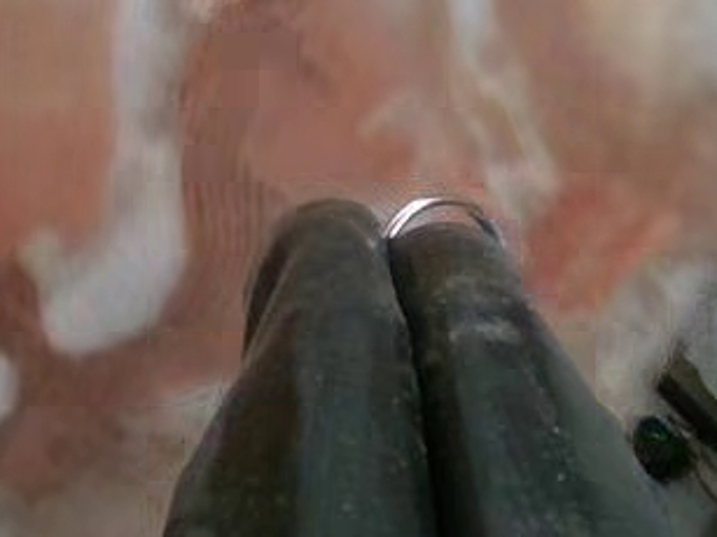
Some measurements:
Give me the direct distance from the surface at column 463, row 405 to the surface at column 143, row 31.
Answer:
About 0.077 m
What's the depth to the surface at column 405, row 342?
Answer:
About 0.072 m
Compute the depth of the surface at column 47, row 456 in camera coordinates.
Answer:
About 0.151 m
